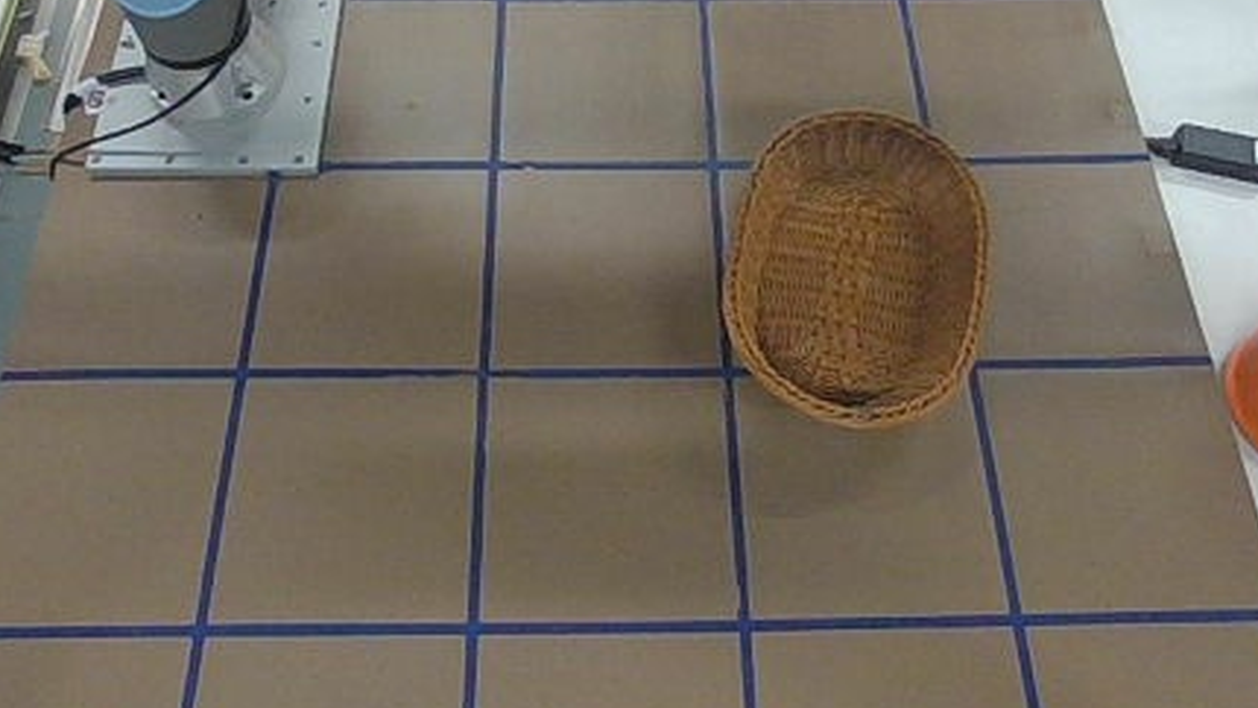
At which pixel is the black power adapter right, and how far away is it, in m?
(1198, 147), 1.253 m
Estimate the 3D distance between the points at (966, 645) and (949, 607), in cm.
3.3
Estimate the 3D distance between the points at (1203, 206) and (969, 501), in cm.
50.6
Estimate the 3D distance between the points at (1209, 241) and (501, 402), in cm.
81.4
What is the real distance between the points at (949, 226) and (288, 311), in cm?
67.6
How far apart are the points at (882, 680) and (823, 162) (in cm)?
51.1
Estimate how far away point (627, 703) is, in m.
0.92
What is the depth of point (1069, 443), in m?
1.02
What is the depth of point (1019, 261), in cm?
111.8
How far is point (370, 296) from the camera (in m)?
1.11
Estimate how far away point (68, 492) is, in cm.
100.5
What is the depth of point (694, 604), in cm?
95.3
